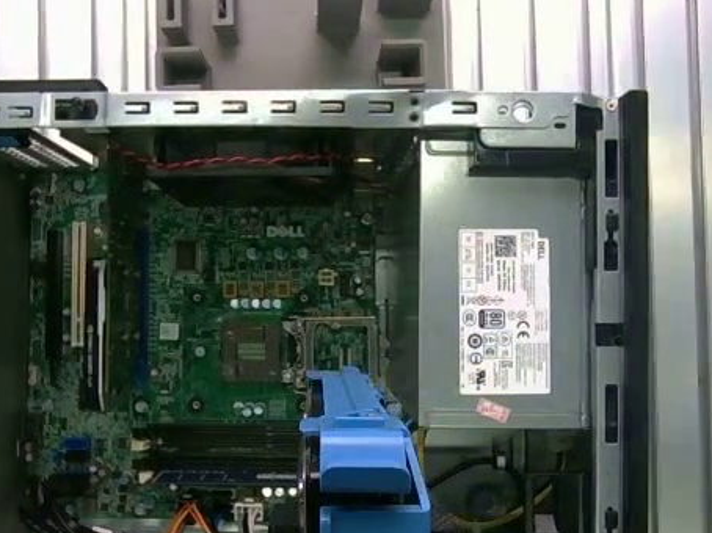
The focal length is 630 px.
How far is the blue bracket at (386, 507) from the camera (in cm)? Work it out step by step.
Physical size ≈ 2.1 cm
Edges: (319, 513), (428, 504)
Size in the image = √((428 − 319)² + (513 − 504)²) = 109 px
Depth = focal length × physical size / size in the image = 630 × 2.1 / 109 = 12.1 cm
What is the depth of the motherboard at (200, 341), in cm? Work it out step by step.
Physical size ≈ 24.4 cm
Edges: (30, 339), (379, 344)
Size in the image = √((379 − 30)² + (344 − 339)²) = 349 px
Depth = focal length × physical size / size in the image = 630 × 24.4 / 349 = 44.0 cm
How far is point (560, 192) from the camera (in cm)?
29.2
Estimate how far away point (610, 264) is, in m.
0.282
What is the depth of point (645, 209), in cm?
27.8
